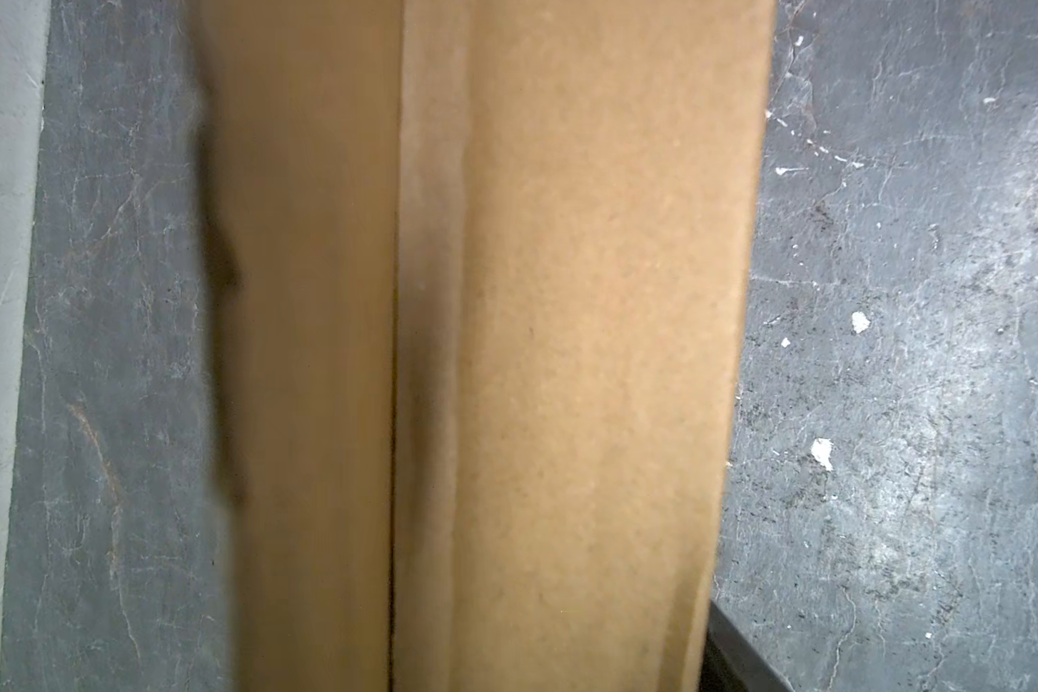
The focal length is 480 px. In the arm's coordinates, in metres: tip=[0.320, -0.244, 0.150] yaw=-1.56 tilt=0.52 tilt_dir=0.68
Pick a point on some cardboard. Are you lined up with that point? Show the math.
Cardboard: at (557, 176)
Where the gripper would land: (611, 439)
Gap right in the image ≈ 0.015 m (measured parallel to the ground, though from here the point appears left of the landing spot)
Gap up in the image ≈ 0.072 m
Image right, in the arm's axes = (cos(yaw), sin(yaw)) = (cos(-1.56), sin(-1.56)) = (0.011, -1.000)
Image up, in the arm's axes = (-sin(yaw), cos(yaw)) = (1.000, 0.011)
Move = gap right × image right + gap up × image up = 0.015 × (0.011, -1.000) + 0.072 × (1.000, 0.011) = (0.072, -0.014) m
Goal = tip + move = (0.320, -0.244) + (0.072, -0.014) = (0.392, -0.258) m
Length of the move = √(0.072² + (-0.014)²) = 0.073 m
Lined up (within 0.02 m)? 0.073 ≥ 0.02, so no
